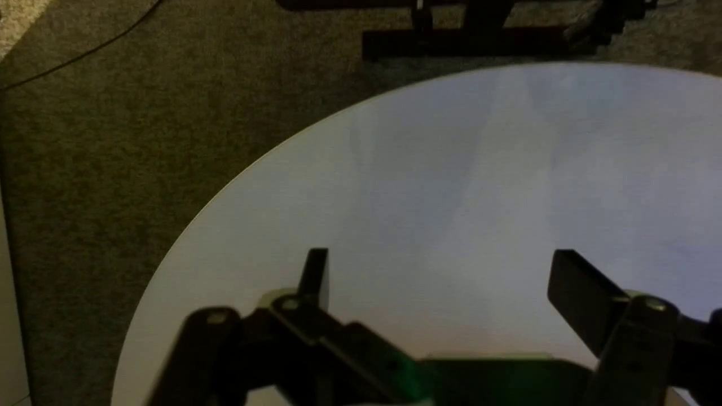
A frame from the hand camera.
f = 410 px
Find out if the surface at (x=317, y=175) is farther than 88 cm from the camera
a: No
b: Yes

a

Report the depth value at the surface at (x=252, y=341).
a: 10.9 cm
b: 5.5 cm
c: 1.4 cm
d: 2.8 cm

a

Estimate, in the real 3D scene, the distance from the surface at (x=527, y=203) to the surface at (x=45, y=115).
a: 87.0 cm
b: 19.9 cm
c: 181.9 cm
d: 41.6 cm

c

Estimate depth: the surface at (x=45, y=115).
a: 347.6 cm
b: 159.5 cm
c: 757.5 cm
d: 1651.0 cm

b

So how far away from us is the surface at (x=243, y=217) in this picture?
a: 61.5 cm
b: 28.0 cm

a

Report the depth value at the surface at (x=309, y=207).
a: 95.6 cm
b: 58.9 cm

b

Estimate, in the real 3D scene, the distance from the surface at (x=252, y=341) to the surface at (x=317, y=175).
a: 47.6 cm
b: 32.7 cm
c: 15.4 cm
d: 22.4 cm

a

